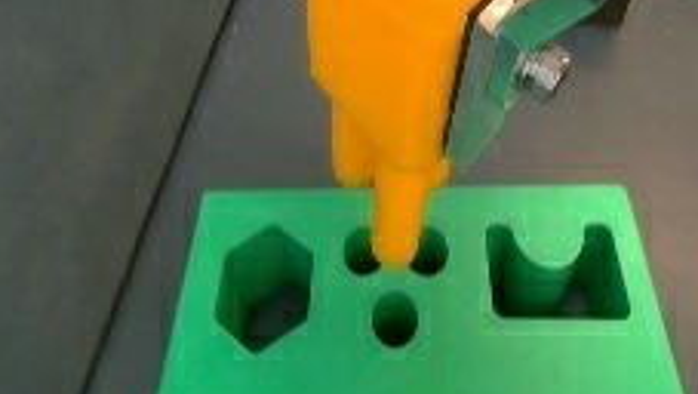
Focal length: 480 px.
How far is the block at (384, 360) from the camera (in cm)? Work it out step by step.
Actual span ≈ 22.9 cm
Endpoints: (167, 360), (671, 360)
Span in pixels = 671 − 167 = 504 px
Distance from the camera = focal length × actual span / span in pixels = 480 × 22.9 / 504 = 21.8 cm
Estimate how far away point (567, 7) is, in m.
0.097
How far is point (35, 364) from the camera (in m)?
0.264
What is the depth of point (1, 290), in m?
0.262
